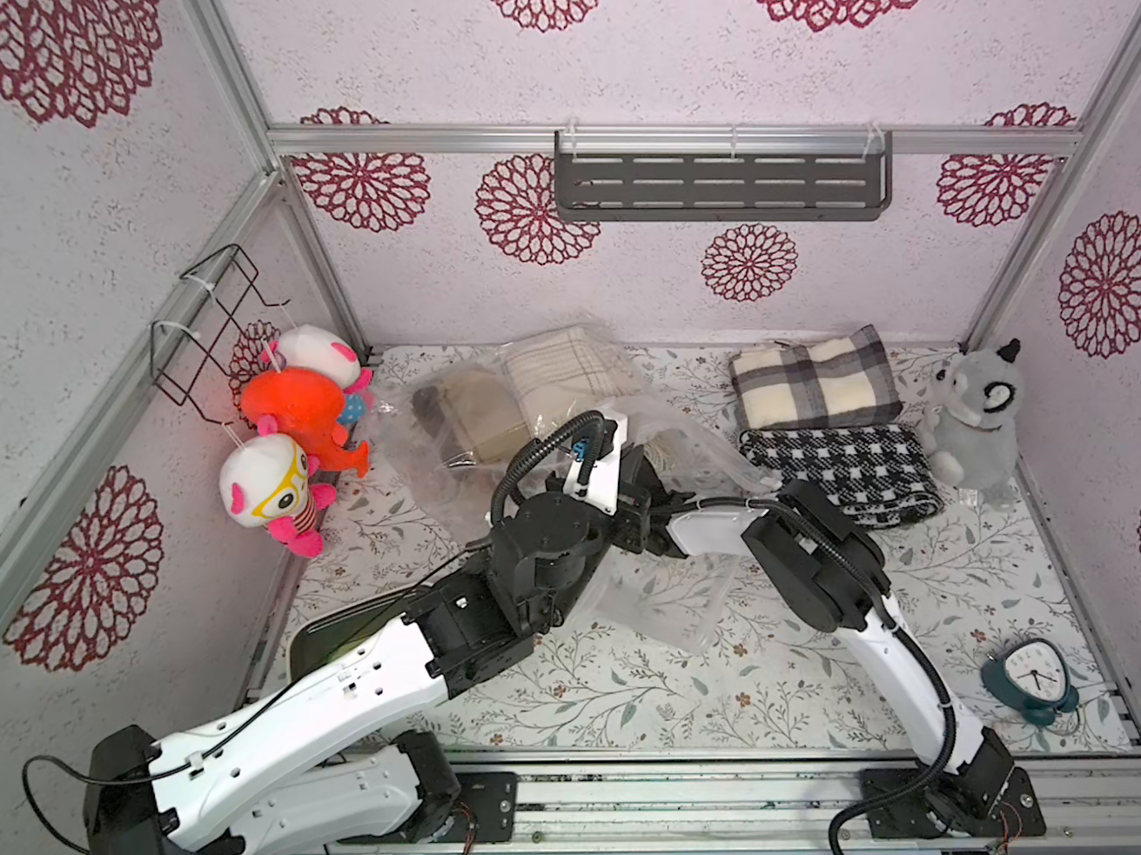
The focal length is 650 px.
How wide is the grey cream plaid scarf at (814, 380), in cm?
17.6
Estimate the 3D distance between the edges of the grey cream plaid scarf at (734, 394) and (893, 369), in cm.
27.3
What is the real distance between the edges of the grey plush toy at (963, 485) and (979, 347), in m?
0.220
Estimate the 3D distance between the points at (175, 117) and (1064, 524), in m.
1.381
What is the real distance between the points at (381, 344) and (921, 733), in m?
1.089
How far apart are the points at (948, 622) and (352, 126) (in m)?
1.105
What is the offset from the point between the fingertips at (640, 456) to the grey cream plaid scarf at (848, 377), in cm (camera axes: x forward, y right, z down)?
41.8, 35.4, -10.3
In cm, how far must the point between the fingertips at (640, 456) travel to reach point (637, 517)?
11.3
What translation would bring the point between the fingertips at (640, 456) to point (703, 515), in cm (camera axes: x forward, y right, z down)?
7.0, 7.4, 7.4
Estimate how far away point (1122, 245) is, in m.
0.909
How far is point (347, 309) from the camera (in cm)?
118.7
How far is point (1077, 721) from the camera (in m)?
0.797
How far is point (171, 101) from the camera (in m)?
0.774
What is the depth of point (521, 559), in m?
0.469
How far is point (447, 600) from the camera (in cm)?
51.3
